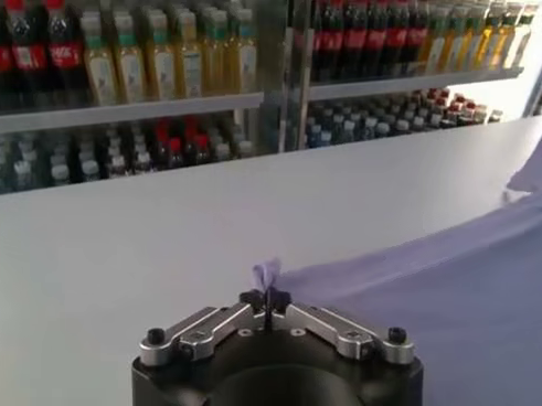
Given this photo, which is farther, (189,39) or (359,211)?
(189,39)

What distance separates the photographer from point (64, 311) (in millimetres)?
257

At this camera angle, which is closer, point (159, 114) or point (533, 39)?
point (159, 114)

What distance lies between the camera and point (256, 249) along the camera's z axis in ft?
1.10

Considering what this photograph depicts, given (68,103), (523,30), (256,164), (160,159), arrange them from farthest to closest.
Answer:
(523,30) → (160,159) → (68,103) → (256,164)

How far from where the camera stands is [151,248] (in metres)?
0.33

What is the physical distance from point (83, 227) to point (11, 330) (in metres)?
0.12

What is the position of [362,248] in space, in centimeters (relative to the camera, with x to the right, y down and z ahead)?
(8.5, 4.3, 34.7)

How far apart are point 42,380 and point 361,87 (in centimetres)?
107.8

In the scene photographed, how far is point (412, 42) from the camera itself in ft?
3.67

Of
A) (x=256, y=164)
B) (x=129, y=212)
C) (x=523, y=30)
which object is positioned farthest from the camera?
(x=523, y=30)

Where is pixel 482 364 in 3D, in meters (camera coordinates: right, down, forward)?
(0.150, 0.115, 0.267)

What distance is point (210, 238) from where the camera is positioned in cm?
34.2

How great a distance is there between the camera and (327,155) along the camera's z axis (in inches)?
20.24

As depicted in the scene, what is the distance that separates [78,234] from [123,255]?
2.30 inches

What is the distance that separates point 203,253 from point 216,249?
0.042 feet

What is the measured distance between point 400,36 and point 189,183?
936 mm

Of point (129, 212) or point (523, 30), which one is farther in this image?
point (523, 30)

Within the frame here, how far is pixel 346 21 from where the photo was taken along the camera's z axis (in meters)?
1.02

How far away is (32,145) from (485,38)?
141.6 centimetres

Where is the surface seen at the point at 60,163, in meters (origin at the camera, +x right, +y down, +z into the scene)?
(-0.554, -0.103, 0.910)

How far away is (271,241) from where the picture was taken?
347mm

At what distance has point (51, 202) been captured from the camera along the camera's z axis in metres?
0.38
